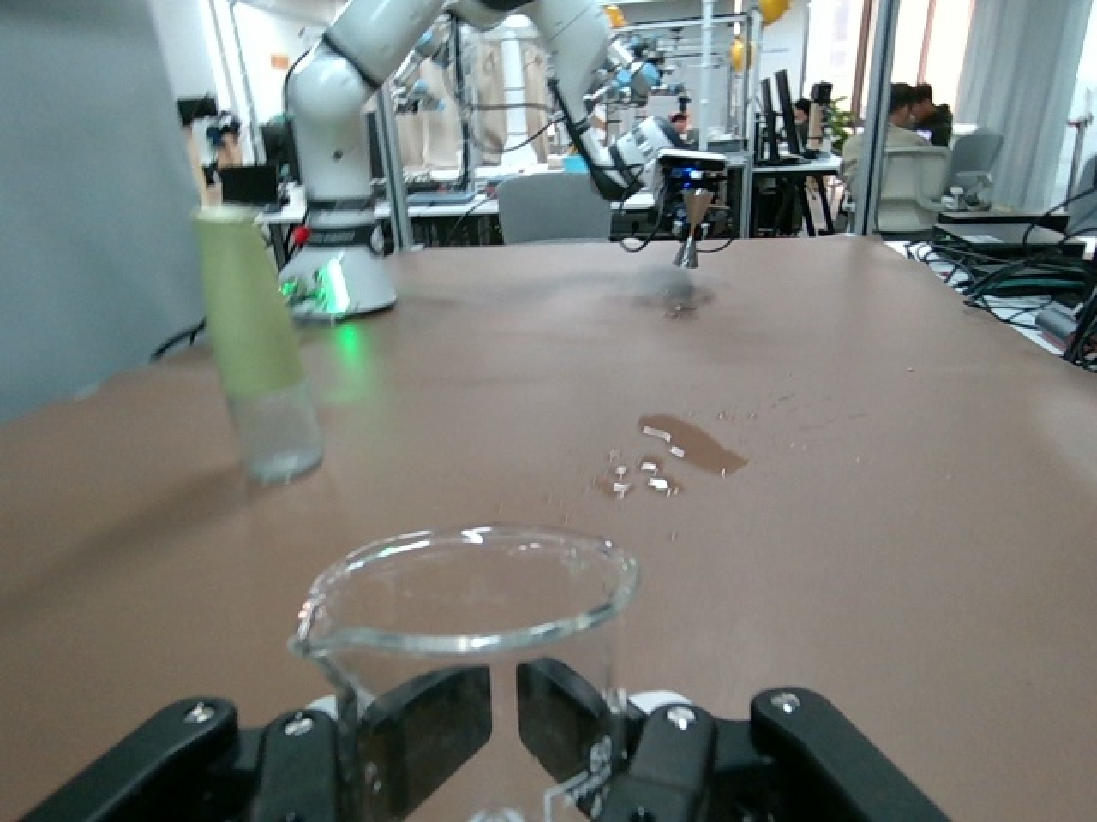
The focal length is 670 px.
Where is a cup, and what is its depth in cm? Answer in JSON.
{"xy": [463, 643], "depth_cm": 10.0}
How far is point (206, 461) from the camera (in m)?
0.645
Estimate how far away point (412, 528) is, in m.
0.518
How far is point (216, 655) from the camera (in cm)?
40.0
